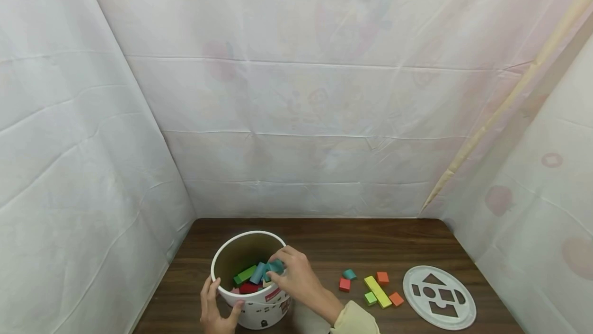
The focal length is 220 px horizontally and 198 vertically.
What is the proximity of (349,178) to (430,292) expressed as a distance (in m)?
0.410

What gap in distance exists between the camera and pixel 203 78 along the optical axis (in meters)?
0.508

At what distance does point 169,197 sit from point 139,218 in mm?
121

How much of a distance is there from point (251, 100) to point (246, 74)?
0.208 feet

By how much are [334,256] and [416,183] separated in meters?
0.386

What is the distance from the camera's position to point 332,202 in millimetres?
789

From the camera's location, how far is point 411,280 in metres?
0.638

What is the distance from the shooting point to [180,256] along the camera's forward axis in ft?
2.403

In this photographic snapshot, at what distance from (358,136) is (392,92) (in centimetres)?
14.5

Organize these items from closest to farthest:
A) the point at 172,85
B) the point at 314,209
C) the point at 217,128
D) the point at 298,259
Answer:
the point at 298,259
the point at 172,85
the point at 217,128
the point at 314,209

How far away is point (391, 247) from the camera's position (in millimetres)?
739

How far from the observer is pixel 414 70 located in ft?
1.670

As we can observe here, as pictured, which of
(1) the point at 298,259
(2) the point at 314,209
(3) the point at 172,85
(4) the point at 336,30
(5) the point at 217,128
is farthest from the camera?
(2) the point at 314,209

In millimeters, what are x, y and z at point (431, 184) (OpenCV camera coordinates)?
(461, 66, 749)

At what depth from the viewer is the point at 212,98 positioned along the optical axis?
21.16 inches

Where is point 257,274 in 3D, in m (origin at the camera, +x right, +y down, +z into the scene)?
(-0.112, 0.338, 0.623)

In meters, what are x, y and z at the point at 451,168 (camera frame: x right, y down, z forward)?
(0.495, 0.007, 0.701)

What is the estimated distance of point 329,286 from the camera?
2.080ft

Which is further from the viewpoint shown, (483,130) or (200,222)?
(200,222)

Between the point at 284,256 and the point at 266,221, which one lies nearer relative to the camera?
the point at 284,256

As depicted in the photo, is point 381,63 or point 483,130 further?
point 483,130

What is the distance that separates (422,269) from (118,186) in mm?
848

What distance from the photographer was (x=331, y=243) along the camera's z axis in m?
0.755
